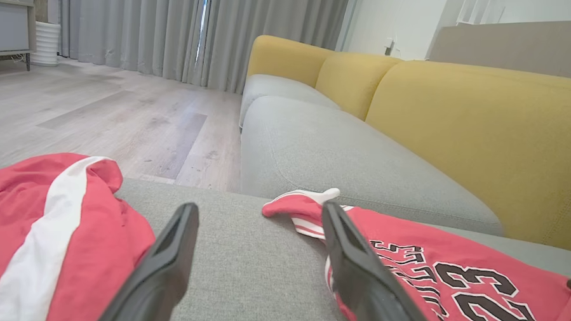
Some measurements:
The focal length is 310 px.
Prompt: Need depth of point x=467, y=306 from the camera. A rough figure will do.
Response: 0.28 m.

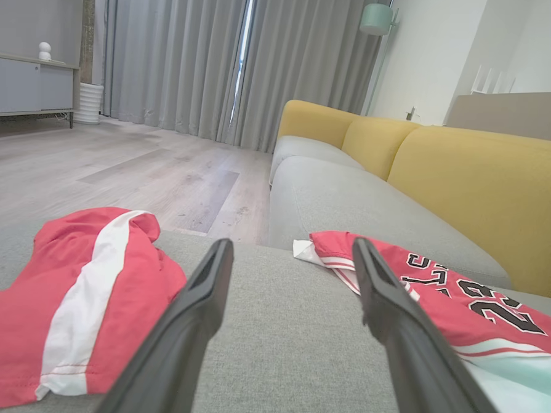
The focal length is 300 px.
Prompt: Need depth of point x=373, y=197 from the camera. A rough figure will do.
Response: 0.99 m.

